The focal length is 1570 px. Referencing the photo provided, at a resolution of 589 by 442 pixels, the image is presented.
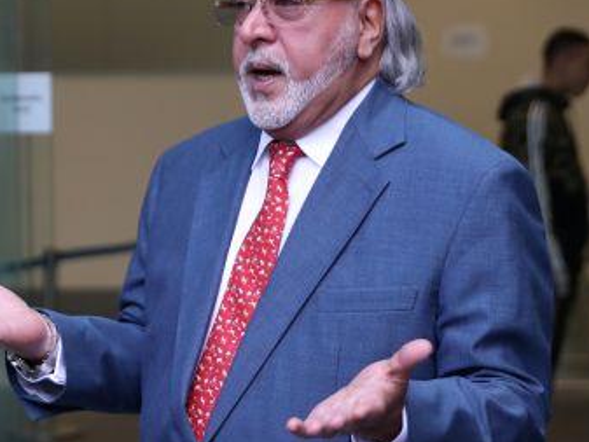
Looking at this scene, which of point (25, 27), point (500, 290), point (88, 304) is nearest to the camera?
point (500, 290)

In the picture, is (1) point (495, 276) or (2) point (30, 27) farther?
(2) point (30, 27)

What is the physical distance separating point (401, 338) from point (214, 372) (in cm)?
27

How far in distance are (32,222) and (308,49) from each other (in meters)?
2.50

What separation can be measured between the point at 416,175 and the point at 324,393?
31cm

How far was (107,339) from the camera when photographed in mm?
2182

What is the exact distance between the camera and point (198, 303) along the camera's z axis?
2.07 metres

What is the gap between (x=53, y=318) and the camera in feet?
6.98

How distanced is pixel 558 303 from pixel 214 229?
3.86 metres

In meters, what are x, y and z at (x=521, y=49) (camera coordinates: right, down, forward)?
(1.30, -0.98, 8.99)

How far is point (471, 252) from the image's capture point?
1.94m

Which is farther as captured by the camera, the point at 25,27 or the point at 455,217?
the point at 25,27

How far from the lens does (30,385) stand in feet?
6.93

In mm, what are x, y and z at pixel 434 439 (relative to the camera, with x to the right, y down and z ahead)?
(155, 242, 1752)

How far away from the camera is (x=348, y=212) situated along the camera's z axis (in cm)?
200

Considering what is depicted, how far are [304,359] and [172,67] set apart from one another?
23.4 ft

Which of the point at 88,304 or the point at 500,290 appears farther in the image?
the point at 88,304

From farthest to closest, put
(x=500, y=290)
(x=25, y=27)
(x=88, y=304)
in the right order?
1. (x=88, y=304)
2. (x=25, y=27)
3. (x=500, y=290)

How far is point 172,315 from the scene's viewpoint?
2.13 metres

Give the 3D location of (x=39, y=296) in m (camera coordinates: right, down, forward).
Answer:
(-0.74, 0.22, 4.58)

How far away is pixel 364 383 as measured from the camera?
1.68 metres

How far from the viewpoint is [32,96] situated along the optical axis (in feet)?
14.1

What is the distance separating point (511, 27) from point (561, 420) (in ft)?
7.96
